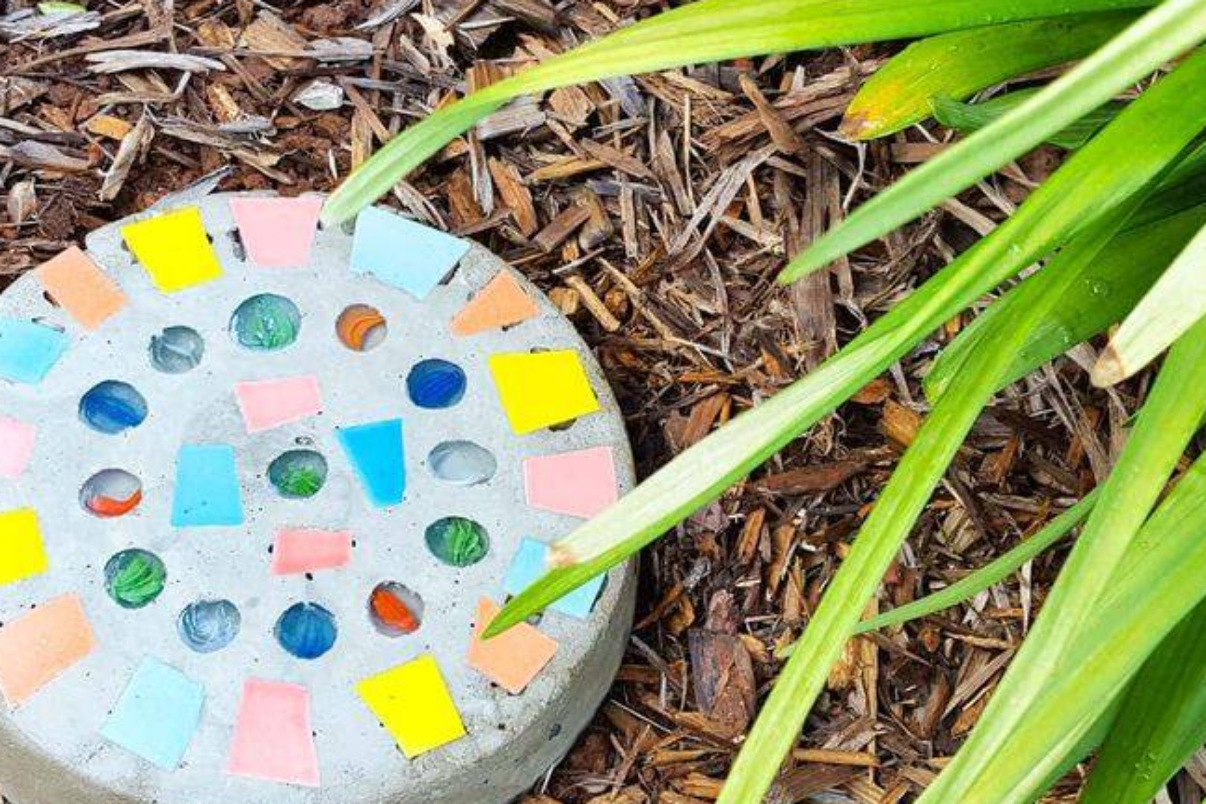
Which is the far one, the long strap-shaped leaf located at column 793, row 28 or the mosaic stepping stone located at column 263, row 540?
the mosaic stepping stone

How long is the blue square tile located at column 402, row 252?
3.0 cm

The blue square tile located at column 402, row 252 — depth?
75.8 cm

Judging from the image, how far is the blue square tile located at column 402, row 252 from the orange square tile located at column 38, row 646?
15.5 cm

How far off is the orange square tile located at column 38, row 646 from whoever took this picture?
68.9 cm

